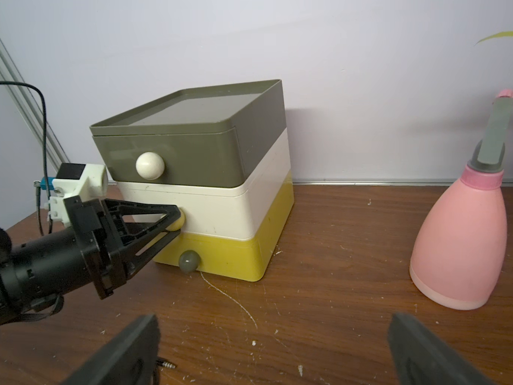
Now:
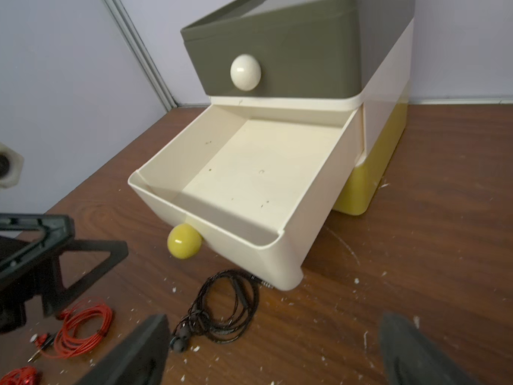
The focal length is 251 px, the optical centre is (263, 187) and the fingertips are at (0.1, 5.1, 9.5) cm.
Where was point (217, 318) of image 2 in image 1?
out of view
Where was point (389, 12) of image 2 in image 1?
[262, 127]
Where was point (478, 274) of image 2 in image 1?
[342, 318]
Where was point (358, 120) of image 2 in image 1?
[243, 204]
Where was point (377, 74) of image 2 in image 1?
[256, 169]
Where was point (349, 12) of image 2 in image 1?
[228, 131]
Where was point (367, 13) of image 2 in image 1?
[242, 132]
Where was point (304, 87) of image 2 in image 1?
[199, 179]
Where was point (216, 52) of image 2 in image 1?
[123, 148]
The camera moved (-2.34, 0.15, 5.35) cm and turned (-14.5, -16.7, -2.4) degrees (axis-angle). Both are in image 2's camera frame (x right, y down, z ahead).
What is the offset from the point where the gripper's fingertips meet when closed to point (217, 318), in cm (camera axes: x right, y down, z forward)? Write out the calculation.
Match in image 1: out of view, so can't triangulate
Depth ≈ 27.7 cm
Right of the camera ≈ -5.2 cm
Down from the camera ≈ 13.5 cm
Offset = (right, down, depth) - fingertips = (-5.2, 13.5, 27.7) - (0.1, 5.1, 9.5) = (-5.3, 8.4, 18.2) cm
Between the fingers? no
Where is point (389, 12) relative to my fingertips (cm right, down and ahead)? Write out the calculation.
Match in image 1: (262, 127)
Lens distortion: small
Without the rotation = (262, 127) rotated by (14.5, 16.7, 2.4) degrees = (346, 50)
Disparity in x = 346 - 389 = -43 px
Pixels from centre = 346 - 263 = 83 px
Depth = (focal length * move right - pixels from centre * move ahead) / disparity = (251 * (-2.34) - 83 * 5.35) / (-43) = (-587.34 - 444.05) / (-43) = -1031.39 / (-43) = 24.0 cm
Right of the camera ≈ 12.0 cm
Down from the camera ≈ -15.7 cm
Offset = (right, down, depth) - fingertips = (12.0, -15.7, 24.0) - (0.1, 5.1, 9.5) = (11.9, -20.8, 14.5) cm
Between the fingers? no
